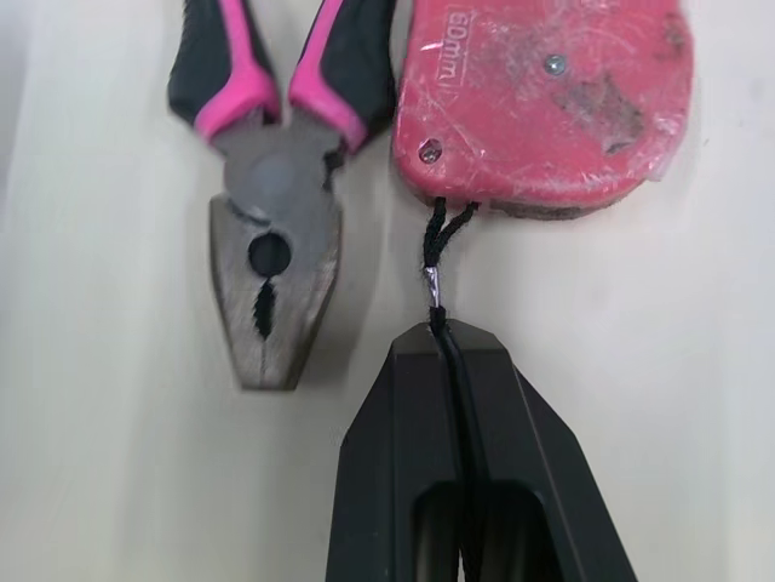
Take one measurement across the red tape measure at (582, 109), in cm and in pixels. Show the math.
Real span: about 5.7 cm
Edges: (397, 109), (689, 109)
Apparent span = 689 - 397 = 292 px
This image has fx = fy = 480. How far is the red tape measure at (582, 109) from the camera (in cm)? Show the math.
Depth = focal length * real span / apparent span = 480 * 5.7 / 292 = 9.4 cm
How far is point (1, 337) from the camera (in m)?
0.107
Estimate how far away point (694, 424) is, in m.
0.098
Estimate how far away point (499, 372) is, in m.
0.074
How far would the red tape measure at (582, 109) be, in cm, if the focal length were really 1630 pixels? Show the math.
Depth = focal length * real span / apparent span = 1630 * 5.7 / 292 = 31.8 cm
